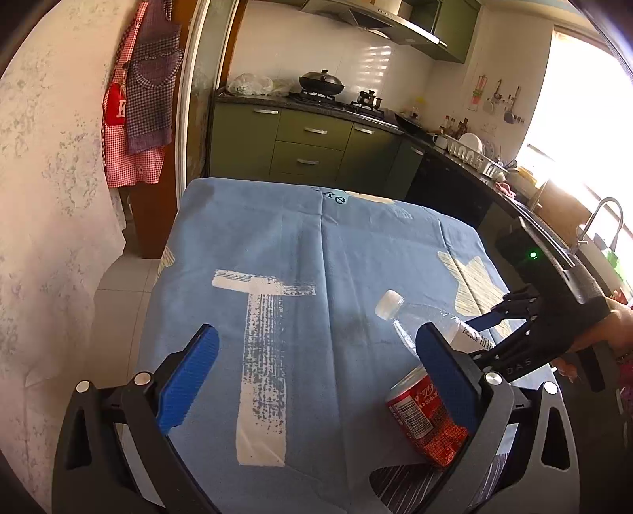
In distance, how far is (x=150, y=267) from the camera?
1.056 metres

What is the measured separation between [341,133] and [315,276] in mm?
1395

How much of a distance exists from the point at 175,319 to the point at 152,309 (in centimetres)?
3.3

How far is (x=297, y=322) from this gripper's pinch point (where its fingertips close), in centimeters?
12.2

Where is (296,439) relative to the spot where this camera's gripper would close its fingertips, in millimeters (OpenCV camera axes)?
(-14, 109, 27)

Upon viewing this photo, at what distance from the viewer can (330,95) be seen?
1.410 metres

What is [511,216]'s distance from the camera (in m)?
0.792

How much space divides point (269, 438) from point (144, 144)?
0.969 m

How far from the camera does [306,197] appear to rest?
41.3cm

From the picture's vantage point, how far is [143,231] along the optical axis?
0.971 m

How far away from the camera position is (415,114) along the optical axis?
1.544 metres

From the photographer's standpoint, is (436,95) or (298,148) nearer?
(298,148)

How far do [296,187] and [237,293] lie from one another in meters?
0.253

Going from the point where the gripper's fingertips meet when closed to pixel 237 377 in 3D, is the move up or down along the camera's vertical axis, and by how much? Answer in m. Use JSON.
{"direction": "down", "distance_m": 0.066}

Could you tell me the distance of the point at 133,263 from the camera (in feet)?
3.398

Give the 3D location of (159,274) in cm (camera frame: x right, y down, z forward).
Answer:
(-18.5, 1.6, 25.1)

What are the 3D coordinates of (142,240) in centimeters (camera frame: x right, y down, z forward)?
(-86.3, -10.4, 100.4)

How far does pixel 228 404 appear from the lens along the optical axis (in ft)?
0.547

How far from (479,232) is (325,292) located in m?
1.061

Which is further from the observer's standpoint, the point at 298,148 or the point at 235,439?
the point at 298,148

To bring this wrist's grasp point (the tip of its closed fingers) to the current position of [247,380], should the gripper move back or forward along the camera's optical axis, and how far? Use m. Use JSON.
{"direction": "forward", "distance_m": 0.057}

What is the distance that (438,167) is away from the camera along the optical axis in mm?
1206

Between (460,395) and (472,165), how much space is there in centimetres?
160.2

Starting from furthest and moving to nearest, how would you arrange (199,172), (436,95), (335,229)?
(436,95), (199,172), (335,229)

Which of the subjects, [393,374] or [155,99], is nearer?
[393,374]

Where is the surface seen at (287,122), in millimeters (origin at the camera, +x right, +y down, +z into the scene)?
(-157, -832, 1291)

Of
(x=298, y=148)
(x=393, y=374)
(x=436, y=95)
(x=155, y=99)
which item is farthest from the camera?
(x=436, y=95)
